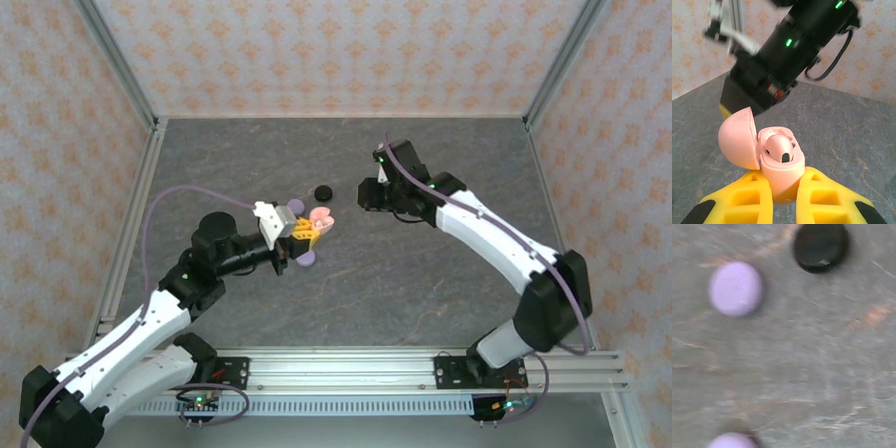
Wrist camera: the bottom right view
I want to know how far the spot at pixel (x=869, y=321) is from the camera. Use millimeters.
I'd estimate 278 millimeters.
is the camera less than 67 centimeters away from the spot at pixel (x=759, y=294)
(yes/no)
Yes
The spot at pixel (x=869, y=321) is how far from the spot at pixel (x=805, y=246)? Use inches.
~3.1 inches
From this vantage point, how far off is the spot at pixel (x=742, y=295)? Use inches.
Roughly 12.5 inches.
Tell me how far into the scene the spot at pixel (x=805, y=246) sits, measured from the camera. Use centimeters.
The depth is 29.4 centimeters.
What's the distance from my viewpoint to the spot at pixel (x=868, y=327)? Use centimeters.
I'd say 27.8 centimeters.
